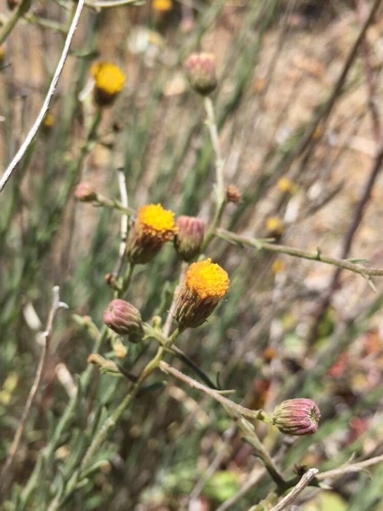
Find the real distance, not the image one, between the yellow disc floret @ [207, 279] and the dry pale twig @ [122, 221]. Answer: Just about 4.5 centimeters.
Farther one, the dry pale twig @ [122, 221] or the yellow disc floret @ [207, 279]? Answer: Farther: the dry pale twig
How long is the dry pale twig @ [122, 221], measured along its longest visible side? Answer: Probably 2.3 centimeters.
